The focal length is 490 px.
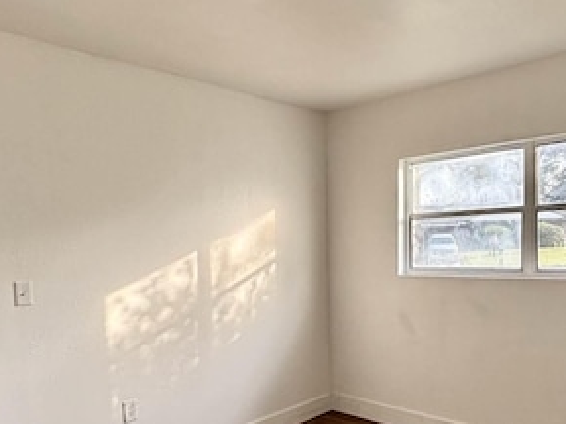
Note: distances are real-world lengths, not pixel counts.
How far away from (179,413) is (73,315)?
3.22 ft

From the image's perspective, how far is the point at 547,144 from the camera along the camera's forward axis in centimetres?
317

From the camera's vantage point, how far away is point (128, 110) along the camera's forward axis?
3.11 m

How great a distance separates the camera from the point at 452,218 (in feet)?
12.0

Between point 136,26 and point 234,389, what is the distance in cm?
241

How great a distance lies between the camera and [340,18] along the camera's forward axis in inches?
101

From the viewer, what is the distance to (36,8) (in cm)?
244

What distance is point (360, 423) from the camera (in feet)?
12.7

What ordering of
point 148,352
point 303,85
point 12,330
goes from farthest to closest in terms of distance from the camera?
point 303,85 > point 148,352 > point 12,330

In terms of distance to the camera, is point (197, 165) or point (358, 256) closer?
point (197, 165)

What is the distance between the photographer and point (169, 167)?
3.28 metres

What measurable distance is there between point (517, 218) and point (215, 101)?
2209 mm

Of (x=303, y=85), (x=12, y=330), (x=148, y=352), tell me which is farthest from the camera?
(x=303, y=85)

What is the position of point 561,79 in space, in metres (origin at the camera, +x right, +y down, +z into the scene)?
(1.69, -0.77, 3.09)

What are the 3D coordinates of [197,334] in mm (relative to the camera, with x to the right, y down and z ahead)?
(-582, 863, 3312)

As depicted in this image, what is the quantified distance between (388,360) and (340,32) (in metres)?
2.45

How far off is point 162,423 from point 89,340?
29.5 inches

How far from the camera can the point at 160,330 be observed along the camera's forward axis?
3.12 metres

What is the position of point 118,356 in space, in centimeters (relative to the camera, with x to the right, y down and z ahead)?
(-98, 89, 290)

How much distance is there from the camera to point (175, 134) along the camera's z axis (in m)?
3.33

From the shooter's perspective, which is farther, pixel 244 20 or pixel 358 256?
pixel 358 256

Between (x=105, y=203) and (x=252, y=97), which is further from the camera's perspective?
(x=252, y=97)

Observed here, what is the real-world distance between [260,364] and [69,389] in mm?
1443
